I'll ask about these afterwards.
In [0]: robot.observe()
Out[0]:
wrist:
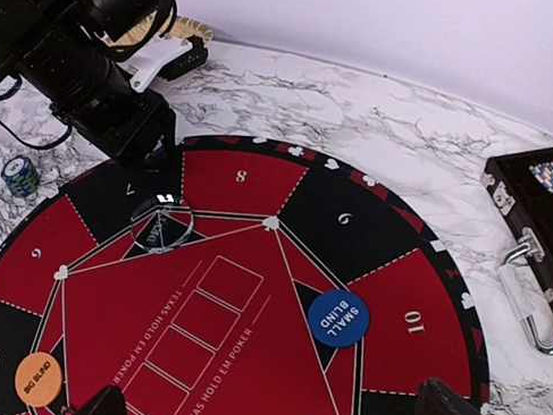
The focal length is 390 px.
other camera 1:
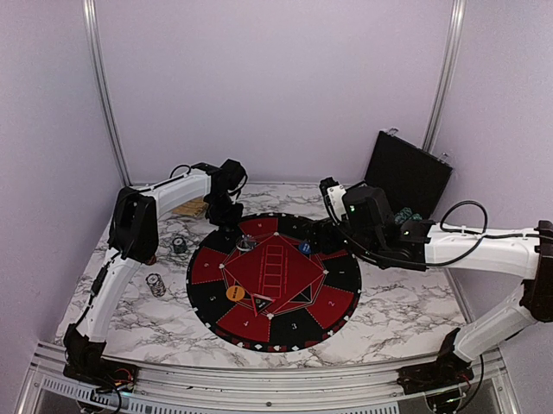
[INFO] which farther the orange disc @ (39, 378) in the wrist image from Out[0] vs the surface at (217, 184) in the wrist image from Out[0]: the surface at (217, 184) in the wrist image from Out[0]
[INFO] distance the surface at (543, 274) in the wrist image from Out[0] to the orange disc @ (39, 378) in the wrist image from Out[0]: 45.0 centimetres
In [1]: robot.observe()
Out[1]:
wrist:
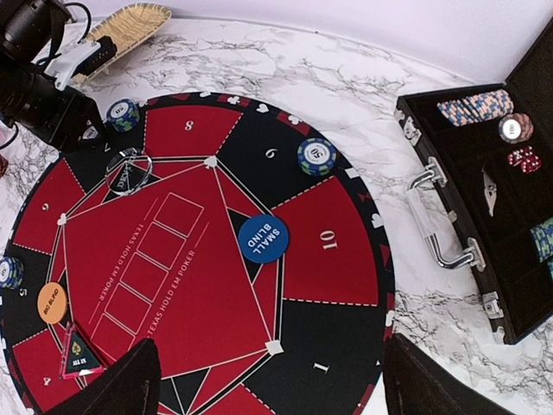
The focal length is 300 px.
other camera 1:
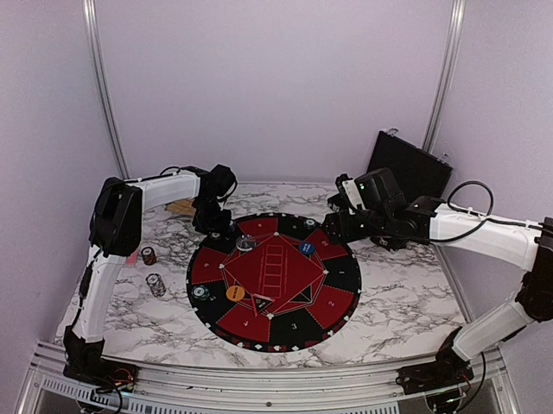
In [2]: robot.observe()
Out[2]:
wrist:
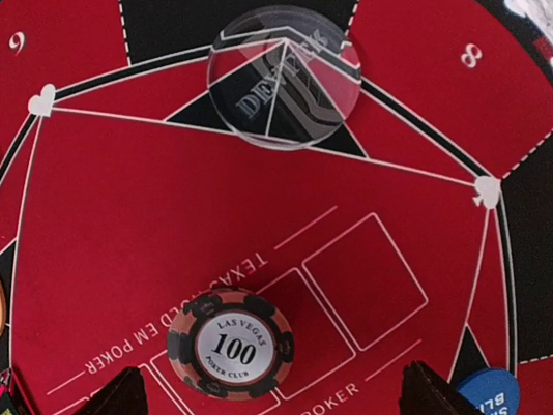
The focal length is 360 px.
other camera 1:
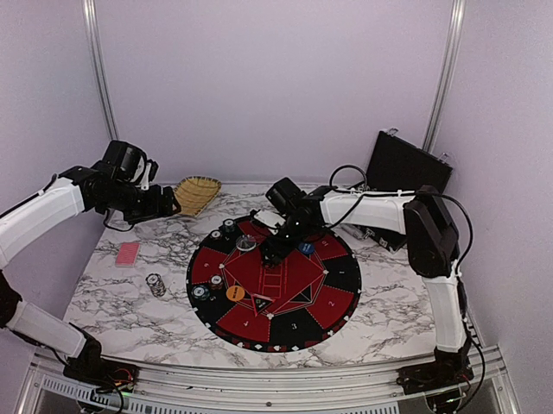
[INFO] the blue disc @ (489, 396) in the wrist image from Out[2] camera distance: 13.4 centimetres
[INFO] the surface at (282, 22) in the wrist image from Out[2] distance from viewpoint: 13.3 centimetres
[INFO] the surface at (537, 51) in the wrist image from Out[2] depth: 14.5 centimetres
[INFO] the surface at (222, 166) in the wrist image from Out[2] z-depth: 13.6 centimetres
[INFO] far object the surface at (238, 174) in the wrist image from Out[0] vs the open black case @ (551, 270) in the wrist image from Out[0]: the surface at (238, 174) in the wrist image from Out[0]
